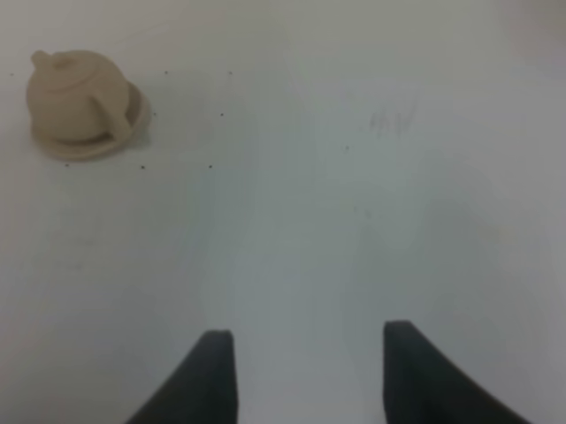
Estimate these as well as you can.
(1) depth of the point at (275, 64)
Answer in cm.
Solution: 56.9 cm.
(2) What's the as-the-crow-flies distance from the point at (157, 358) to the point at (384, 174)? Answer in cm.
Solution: 23.7 cm.
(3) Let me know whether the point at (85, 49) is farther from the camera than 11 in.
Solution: Yes.
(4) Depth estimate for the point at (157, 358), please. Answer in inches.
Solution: 14.8 in.
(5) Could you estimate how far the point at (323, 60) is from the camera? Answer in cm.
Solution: 56.6 cm.
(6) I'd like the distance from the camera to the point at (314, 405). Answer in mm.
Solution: 347 mm.
